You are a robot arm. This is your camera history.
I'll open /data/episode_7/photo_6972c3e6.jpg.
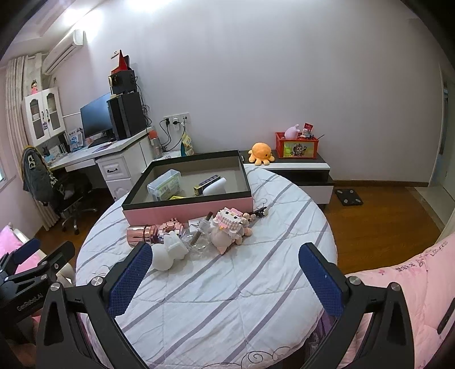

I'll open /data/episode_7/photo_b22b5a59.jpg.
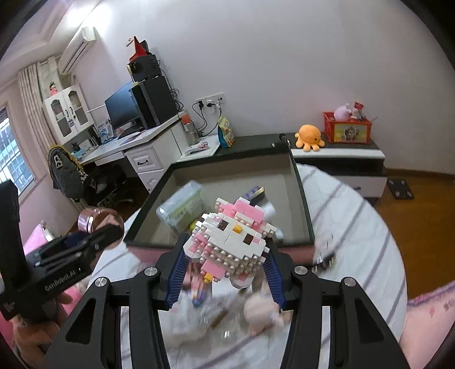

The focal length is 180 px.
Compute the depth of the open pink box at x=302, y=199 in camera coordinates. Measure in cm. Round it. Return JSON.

{"answer_cm": 23}

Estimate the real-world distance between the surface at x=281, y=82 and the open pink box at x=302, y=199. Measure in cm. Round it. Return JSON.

{"answer_cm": 115}

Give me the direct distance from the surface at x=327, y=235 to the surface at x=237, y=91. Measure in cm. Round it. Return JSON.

{"answer_cm": 125}

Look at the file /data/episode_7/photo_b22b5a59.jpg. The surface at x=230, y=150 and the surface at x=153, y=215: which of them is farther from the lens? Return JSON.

{"answer": "surface at x=230, y=150"}

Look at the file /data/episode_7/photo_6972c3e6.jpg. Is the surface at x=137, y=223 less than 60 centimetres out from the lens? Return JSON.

{"answer": true}

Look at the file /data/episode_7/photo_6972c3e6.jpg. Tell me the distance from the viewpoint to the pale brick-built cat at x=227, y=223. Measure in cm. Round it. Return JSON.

{"answer_cm": 27}

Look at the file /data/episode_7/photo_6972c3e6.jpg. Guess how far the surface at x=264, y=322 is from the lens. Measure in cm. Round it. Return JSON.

{"answer_cm": 18}

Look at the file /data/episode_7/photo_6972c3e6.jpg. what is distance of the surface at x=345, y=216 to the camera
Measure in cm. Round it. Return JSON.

{"answer_cm": 121}

